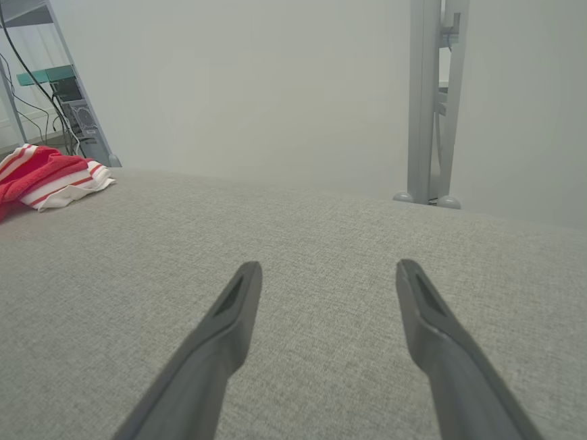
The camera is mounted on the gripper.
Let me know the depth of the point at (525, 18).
About 37.8cm
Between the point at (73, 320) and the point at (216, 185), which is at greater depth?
The point at (216, 185)
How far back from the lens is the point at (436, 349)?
About 7.4cm
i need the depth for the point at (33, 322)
About 20.1cm
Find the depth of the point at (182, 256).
About 24.2cm
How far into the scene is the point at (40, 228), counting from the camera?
About 32.7cm
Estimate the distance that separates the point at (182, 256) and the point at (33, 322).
About 9.1cm
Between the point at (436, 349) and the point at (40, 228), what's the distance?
About 37.0cm
